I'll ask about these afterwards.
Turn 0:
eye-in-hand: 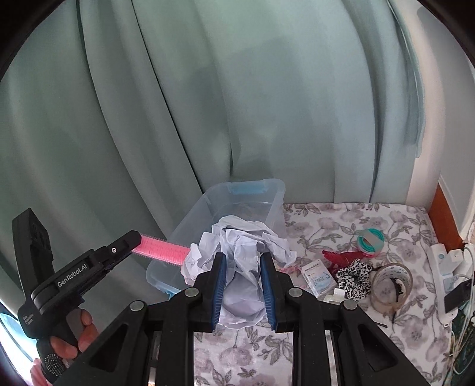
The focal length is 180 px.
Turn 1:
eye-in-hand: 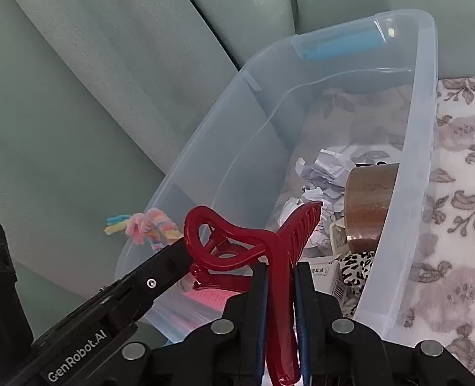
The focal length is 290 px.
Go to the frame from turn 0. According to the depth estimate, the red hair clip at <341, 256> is 31 cm from the camera.
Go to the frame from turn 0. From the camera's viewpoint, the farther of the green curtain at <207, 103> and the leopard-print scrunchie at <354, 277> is the green curtain.
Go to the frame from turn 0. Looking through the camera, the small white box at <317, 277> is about 32 cm away.
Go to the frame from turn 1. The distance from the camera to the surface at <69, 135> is 29 cm.
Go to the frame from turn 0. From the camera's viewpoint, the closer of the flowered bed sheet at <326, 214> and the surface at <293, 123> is the surface at <293, 123>.
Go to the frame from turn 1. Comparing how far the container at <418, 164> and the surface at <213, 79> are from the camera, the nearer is the container at <418, 164>.
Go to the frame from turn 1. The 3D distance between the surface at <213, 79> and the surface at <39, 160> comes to 23 cm.
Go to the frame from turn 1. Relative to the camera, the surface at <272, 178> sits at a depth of 36 cm.
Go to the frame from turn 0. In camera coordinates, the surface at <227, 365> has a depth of 25 cm.
